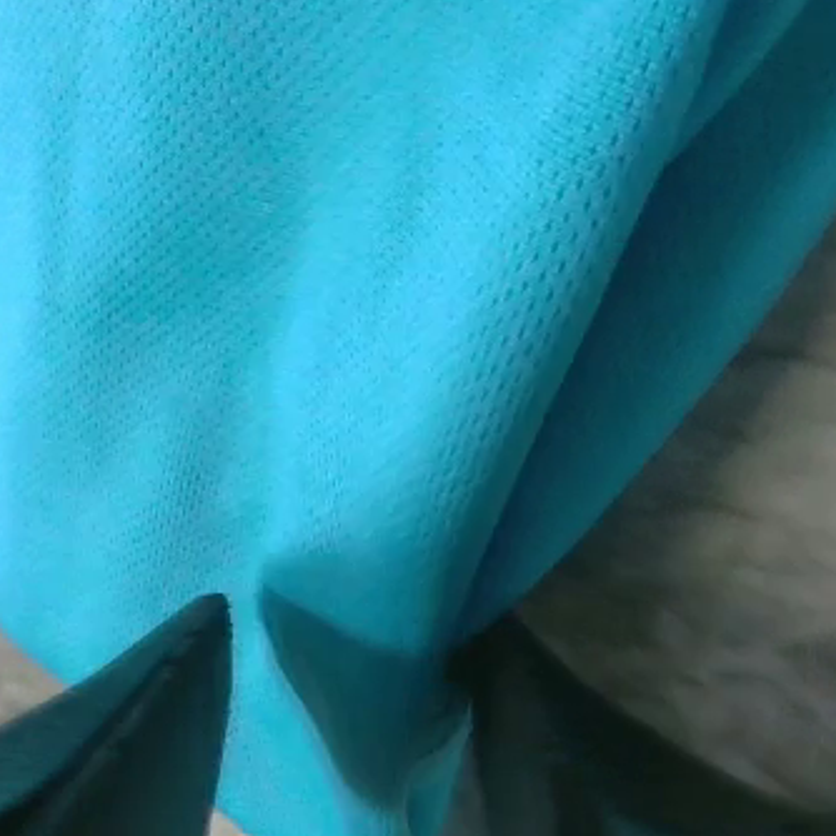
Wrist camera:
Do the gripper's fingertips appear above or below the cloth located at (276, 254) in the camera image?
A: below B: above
A
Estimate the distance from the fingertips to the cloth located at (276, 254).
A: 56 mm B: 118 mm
A
